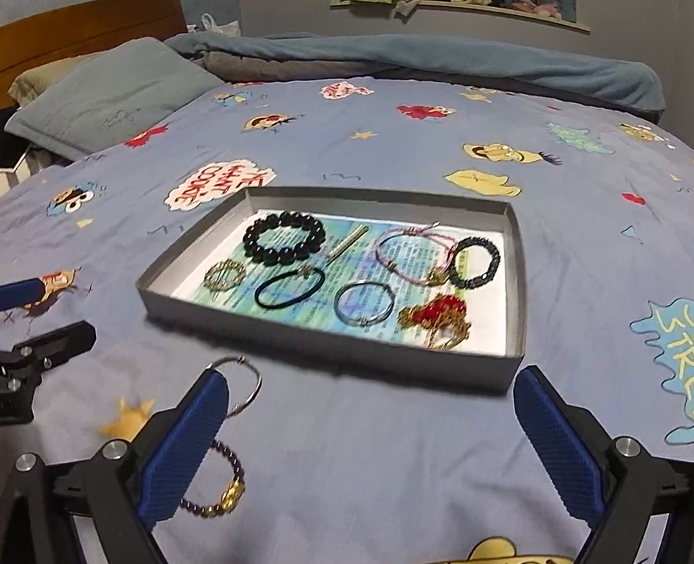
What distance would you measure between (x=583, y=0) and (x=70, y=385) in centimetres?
262.3

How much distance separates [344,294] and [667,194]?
53.3cm

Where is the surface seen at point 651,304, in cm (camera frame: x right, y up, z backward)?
(26.5, -2.2, -23.6)

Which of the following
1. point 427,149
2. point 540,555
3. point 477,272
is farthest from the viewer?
point 427,149

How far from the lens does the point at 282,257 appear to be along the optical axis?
32.6 centimetres

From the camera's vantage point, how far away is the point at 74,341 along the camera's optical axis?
15.5 cm

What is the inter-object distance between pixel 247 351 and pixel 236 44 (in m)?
1.32

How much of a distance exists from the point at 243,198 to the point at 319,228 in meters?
0.12

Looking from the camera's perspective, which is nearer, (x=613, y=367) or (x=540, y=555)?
(x=540, y=555)

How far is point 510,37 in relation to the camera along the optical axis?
1.67 metres

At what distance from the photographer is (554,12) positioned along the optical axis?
1518mm

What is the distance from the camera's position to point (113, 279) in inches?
13.29

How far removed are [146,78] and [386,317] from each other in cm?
113.3

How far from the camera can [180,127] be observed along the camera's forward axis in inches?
29.30

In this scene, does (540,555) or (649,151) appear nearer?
(540,555)

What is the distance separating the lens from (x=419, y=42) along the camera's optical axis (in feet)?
3.22

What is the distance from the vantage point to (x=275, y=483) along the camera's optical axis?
0.17 meters

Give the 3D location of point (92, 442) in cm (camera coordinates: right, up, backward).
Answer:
(-18.0, -11.2, -19.1)

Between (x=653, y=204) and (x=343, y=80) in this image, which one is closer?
(x=653, y=204)

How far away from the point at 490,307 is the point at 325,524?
189 millimetres

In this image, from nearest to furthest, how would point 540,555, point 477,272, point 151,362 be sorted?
point 540,555 < point 151,362 < point 477,272

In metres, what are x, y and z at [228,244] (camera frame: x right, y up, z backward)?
(-0.124, 0.038, -0.366)

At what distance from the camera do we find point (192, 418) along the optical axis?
8.4 cm
